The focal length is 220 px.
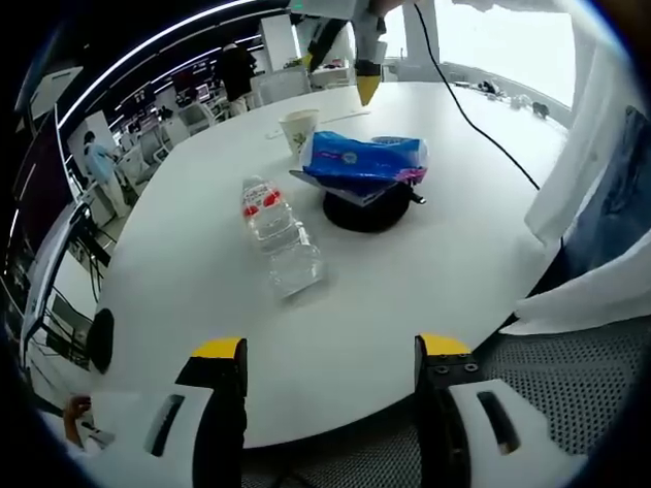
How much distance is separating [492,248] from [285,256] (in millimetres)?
219

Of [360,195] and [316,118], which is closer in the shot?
[360,195]

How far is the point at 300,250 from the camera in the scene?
0.190 meters

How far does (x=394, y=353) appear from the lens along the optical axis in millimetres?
147

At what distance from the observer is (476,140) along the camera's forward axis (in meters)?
0.362

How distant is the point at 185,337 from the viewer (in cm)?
18.0

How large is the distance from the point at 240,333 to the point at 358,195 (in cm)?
17.4

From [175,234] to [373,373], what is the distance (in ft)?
1.138

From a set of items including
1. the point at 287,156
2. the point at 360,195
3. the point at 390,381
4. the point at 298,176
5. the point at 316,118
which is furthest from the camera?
the point at 287,156

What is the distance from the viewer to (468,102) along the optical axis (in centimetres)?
62.8

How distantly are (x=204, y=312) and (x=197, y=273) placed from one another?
0.197 ft

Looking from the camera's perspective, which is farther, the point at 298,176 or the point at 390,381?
the point at 298,176

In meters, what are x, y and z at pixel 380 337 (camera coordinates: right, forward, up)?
(0.043, 0.158, -0.074)

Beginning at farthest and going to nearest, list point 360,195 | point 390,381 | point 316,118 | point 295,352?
point 316,118
point 360,195
point 295,352
point 390,381

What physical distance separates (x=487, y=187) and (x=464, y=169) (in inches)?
2.08

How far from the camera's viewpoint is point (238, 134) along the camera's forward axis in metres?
0.603

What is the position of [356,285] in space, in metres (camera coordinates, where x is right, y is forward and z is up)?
(0.028, 0.194, -0.037)

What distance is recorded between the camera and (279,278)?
19.5cm

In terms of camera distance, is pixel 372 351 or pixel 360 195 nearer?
pixel 372 351

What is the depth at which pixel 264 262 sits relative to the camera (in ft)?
0.754

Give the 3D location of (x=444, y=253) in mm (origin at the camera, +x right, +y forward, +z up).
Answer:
(120, 198, -9)

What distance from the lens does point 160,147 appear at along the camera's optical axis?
211.2cm

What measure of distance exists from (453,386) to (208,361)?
0.100 metres
